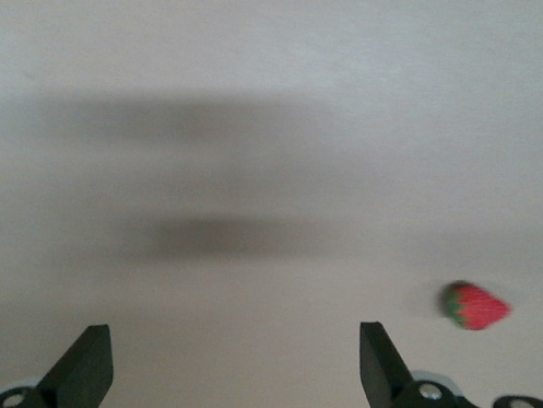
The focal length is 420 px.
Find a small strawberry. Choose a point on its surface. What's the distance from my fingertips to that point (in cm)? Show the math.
Where the fingertips would meet: at (236, 329), depth: about 16.4 cm
Small strawberry: at (473, 307), depth: about 30.3 cm
Forward = object depth - fingertip depth = 30.3 - 16.4 = 13.9 cm
Right of the fingertips: about 16.2 cm
Down from the fingertips: about 3.6 cm
Straight-line distance = sqrt(forward^2 + right^2 + down^2) = sqrt(13.9^2 + 16.2^2 + 3.6^2) = 21.6 cm
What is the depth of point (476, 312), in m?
0.304
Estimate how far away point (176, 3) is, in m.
0.280
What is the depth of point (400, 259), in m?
0.311
